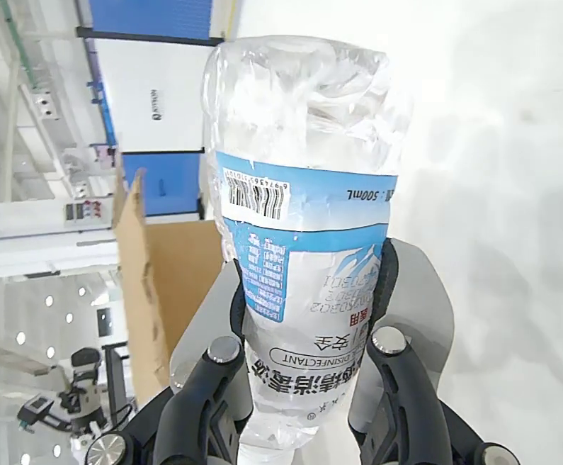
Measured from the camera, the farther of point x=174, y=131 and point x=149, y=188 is point x=149, y=188.
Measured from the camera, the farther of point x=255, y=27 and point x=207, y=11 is point x=207, y=11.
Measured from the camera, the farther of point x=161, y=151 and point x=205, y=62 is point x=161, y=151.
